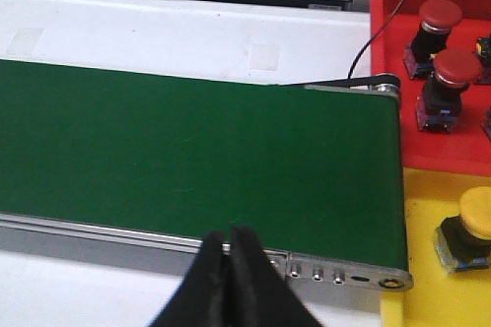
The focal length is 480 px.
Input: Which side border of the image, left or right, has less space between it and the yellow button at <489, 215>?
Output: right
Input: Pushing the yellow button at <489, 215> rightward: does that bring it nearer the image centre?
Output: no
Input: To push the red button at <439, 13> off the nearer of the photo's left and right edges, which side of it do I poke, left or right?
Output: left
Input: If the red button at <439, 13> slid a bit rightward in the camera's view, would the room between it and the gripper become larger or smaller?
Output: larger
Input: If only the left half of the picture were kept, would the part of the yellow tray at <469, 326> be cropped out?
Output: yes
